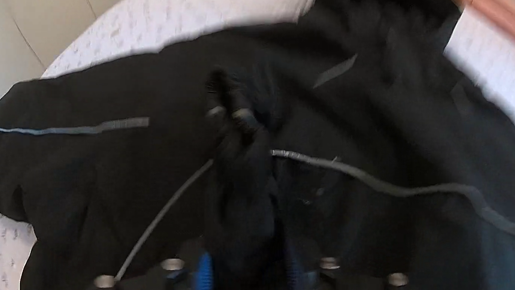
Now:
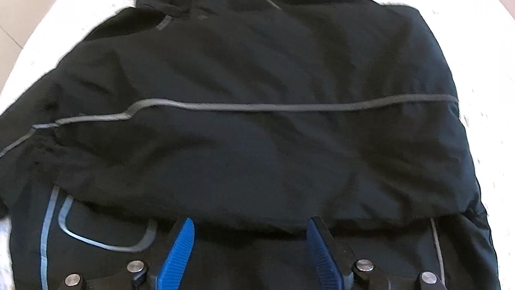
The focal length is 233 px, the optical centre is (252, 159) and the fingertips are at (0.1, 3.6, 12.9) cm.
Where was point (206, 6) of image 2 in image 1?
[404, 69]
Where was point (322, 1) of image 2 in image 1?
[499, 114]
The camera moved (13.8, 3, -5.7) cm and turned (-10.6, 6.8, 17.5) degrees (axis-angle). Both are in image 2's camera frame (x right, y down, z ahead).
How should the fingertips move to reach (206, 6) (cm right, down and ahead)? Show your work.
Same point in image 1: (404, 69)
Lens distortion: too large to triangulate
Depth by eye ≈ 22.6 cm
Right of the camera ≈ -5.4 cm
Down from the camera ≈ -17.8 cm
From the fingertips = (right, down, depth) − fingertips = (-5.4, -17.8, 22.6) − (0.1, 3.6, 12.9) = (-5.5, -21.4, 9.7) cm
Between the fingers? no
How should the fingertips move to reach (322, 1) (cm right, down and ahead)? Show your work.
Same point in image 1: (499, 114)
Lens distortion: too large to triangulate
Depth by eye ≈ 21.2 cm
Right of the camera ≈ 8.0 cm
Down from the camera ≈ -17.9 cm
From the fingertips = (right, down, depth) − fingertips = (8.0, -17.9, 21.2) − (0.1, 3.6, 12.9) = (7.9, -21.5, 8.3) cm
Between the fingers? no
